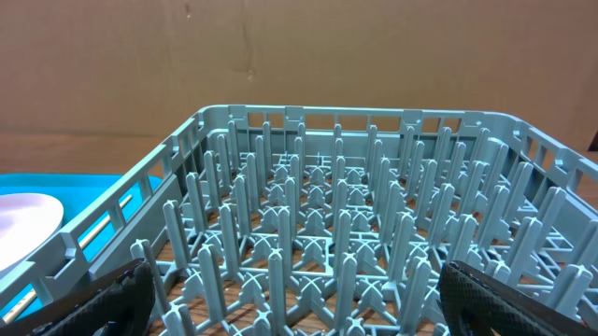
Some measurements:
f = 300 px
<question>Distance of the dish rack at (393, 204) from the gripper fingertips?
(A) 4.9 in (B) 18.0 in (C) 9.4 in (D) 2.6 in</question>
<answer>(C) 9.4 in</answer>
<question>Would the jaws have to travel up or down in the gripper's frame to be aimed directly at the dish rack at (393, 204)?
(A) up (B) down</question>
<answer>(B) down</answer>
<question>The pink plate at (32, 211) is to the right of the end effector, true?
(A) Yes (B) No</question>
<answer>(B) No</answer>
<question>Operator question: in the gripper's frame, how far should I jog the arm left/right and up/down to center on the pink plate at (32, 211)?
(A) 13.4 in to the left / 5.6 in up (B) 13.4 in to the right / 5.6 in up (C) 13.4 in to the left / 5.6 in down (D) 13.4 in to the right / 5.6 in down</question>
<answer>(C) 13.4 in to the left / 5.6 in down</answer>
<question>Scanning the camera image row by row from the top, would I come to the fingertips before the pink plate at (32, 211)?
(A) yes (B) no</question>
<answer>(B) no</answer>
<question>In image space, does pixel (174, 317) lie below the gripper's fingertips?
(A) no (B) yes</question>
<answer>(B) yes</answer>
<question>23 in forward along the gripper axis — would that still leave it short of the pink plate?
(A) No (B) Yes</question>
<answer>(A) No</answer>
